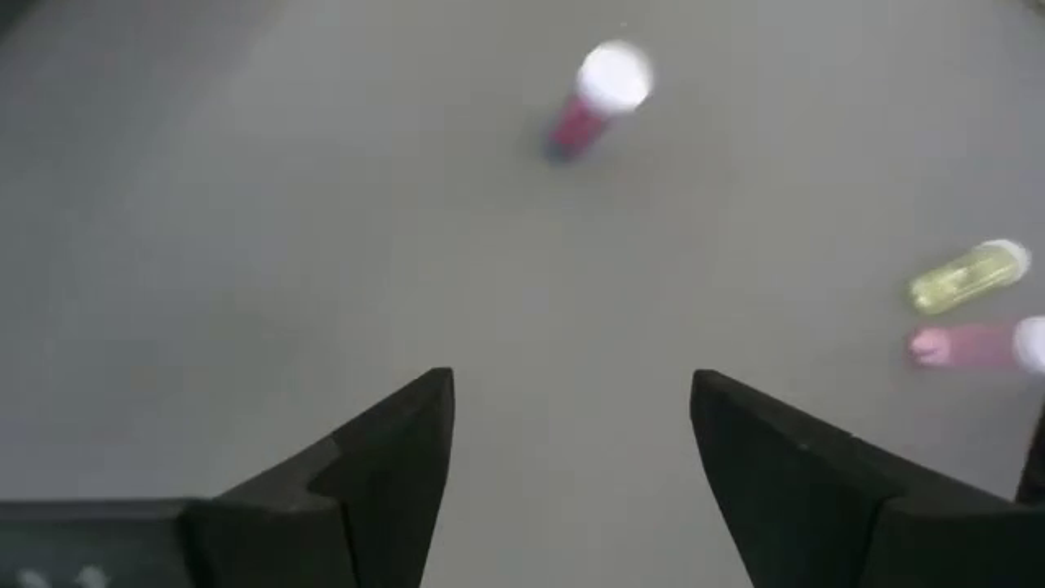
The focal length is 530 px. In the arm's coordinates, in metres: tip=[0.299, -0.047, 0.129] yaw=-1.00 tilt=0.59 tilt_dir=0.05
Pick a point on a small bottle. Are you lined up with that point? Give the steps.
Small bottle: pixel (991, 267)
Spot straight below the gripper: (458, 388)
Gap right in the picture ≈ 0.297 m
Gap up in the picture ≈ 0.067 m
Picture right, in the arm's axes = (cos(yaw), sin(yaw)) = (cos(-1.00), sin(-1.00)) = (0.540, -0.841)
Picture up, in the arm's axes = (-sin(yaw), cos(yaw)) = (0.841, 0.540)
Move = gap right × picture right + gap up × picture up = 0.297 × (0.540, -0.841) + 0.067 × (0.841, 0.540) = (0.217, -0.214) m
Goal = tip + move = (0.299, -0.047) + (0.217, -0.214) = (0.516, -0.261) m
Distance to move = √(0.217² + (-0.214)²) = 0.305 m
Lined up (within 0.02 m)? 0.305 ≥ 0.02, so no
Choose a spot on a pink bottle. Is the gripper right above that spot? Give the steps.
Pink bottle: pixel (1003, 345)
Spot straight below the gripper: (458, 388)
Gap right in the picture ≈ 0.254 m
Gap up in the picture ≈ 0.020 m
Picture right, in the arm's axes = (cos(yaw), sin(yaw)) = (cos(-1.00), sin(-1.00)) = (0.540, -0.841)
Picture up, in the arm's axes = (-sin(yaw), cos(yaw)) = (0.841, 0.540)
Move = gap right × picture right + gap up × picture up = 0.254 × (0.540, -0.841) + 0.020 × (0.841, 0.540) = (0.154, -0.203) m
Goal = tip + move = (0.299, -0.047) + (0.154, -0.203) = (0.453, -0.250) m
Distance to move = √(0.154² + (-0.203)²) = 0.255 m
Lined up (within 0.02 m)? 0.255 ≥ 0.02, so no
